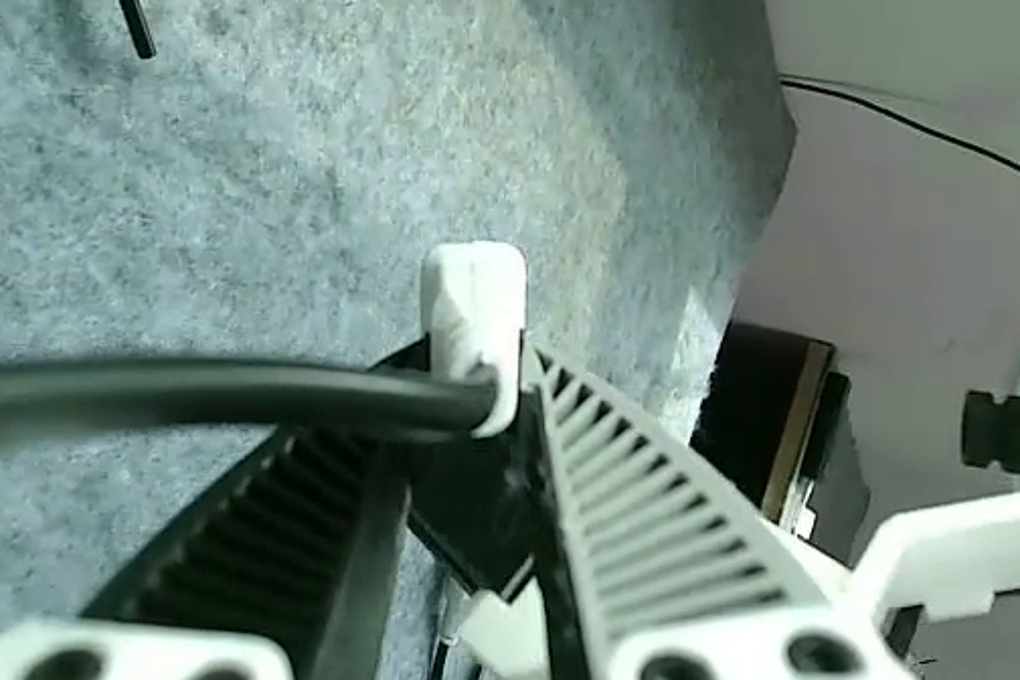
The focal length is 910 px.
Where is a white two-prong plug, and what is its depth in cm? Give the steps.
Location: (476, 308)
Edge pixels: (430, 340), (523, 340)
Span in pixels = 523 - 430 = 93 px
Real span ~ 1.2 cm
Distance from the camera = focal length * real span / span in pixels = 910 * 1.2 / 93 = 11.7 cm
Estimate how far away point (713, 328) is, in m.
0.677
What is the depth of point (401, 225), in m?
0.299
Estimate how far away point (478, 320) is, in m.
0.115
